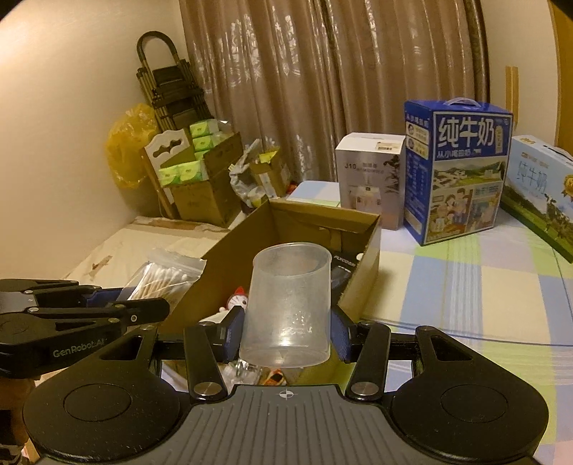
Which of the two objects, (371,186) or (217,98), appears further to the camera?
(217,98)

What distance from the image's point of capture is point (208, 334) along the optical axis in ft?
0.32

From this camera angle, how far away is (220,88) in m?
1.63

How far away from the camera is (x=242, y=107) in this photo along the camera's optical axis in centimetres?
163.9

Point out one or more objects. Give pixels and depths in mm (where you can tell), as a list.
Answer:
- clear plastic cup (287, 304)
- bench (484, 286): 387 mm
- blue milk carton (458, 168): 401 mm
- cardboard box (239, 262): 452 mm

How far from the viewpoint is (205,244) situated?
1.14 m

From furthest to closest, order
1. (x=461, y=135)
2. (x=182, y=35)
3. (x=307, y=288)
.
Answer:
(x=182, y=35), (x=461, y=135), (x=307, y=288)

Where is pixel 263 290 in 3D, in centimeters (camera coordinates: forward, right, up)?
(13.5, -1.2, -2.2)

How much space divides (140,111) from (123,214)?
25.55 inches

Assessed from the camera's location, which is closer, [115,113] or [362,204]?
[362,204]

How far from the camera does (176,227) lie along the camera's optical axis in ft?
4.33

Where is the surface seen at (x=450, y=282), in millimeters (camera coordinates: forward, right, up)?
(416, 296, -63)

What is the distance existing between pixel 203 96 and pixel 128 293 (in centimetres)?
200.8

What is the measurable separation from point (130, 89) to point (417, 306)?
1.86 metres

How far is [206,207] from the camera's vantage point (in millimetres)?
1245

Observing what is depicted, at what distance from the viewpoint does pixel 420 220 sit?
1.587ft

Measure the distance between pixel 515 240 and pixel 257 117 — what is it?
1643mm

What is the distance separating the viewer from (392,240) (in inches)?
21.12
